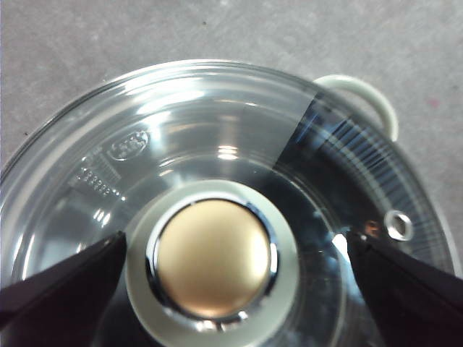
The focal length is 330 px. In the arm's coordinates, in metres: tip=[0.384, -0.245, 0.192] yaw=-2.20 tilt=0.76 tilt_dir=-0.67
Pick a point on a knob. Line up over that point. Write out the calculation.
Knob: pixel (215, 257)
Going straight down, the gripper lands at: (236, 240)
Gap right in the picture ≈ -0.007 m
Gap up in the picture ≈ -0.010 m
Picture right, in the arm's axes = (cos(yaw), sin(yaw)) = (cos(-2.20), sin(-2.20)) = (-0.589, -0.808)
Picture up, in the arm's axes = (-sin(yaw), cos(yaw)) = (0.808, -0.589)
Move = gap right × picture right + gap up × picture up = -0.007 × (-0.589, -0.808) + (-0.010) × (0.808, -0.589) = (-0.004, 0.012) m
Target = tip + move = (0.384, -0.245) + (-0.004, 0.012) = (0.380, -0.233) m
Length of the move = √((-0.004)² + 0.012²) = 0.013 m
Already lined up (within 0.02 m)? 0.013 < 0.02, so yes
